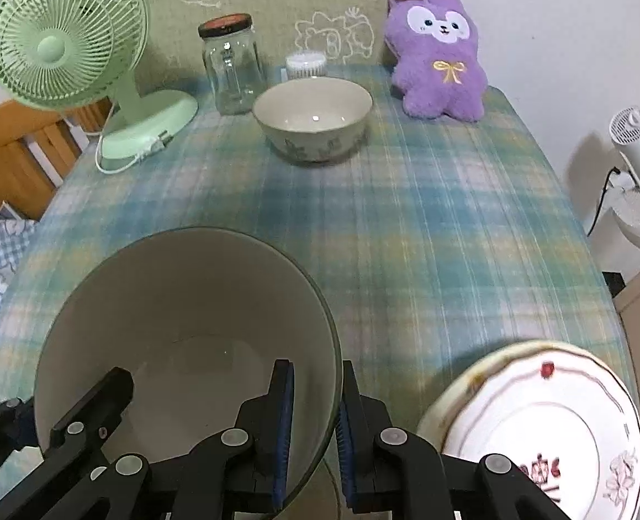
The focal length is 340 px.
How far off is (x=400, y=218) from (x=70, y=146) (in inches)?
28.15

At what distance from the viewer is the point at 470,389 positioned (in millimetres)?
183

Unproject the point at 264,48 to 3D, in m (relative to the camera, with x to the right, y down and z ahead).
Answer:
(-0.087, -0.351, 0.480)

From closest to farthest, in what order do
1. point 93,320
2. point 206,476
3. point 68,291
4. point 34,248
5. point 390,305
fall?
point 206,476, point 93,320, point 390,305, point 68,291, point 34,248

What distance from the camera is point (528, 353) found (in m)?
0.18

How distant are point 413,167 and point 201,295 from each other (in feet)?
0.96

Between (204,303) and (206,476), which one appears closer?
(206,476)

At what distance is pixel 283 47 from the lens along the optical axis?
0.48 m

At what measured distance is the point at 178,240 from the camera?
0.13m

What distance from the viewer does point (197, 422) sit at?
0.14 meters

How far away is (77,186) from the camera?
39.2 centimetres

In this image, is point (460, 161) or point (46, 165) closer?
point (460, 161)

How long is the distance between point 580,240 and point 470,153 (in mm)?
167

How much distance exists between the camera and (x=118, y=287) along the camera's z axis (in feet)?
0.43

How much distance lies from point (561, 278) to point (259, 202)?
1.025 feet

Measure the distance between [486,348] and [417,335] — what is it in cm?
5.8

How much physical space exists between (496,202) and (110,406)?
14.56 inches

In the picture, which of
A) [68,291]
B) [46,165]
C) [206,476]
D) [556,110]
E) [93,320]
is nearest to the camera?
[206,476]

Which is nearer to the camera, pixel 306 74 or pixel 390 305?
pixel 390 305

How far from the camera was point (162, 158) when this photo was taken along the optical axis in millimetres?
402

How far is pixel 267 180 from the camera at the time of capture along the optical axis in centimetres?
35.8

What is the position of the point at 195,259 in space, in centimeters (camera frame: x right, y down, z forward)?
(-5.2, -0.1, 13.6)

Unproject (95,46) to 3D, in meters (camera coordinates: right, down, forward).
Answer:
(-0.234, -0.234, 0.250)
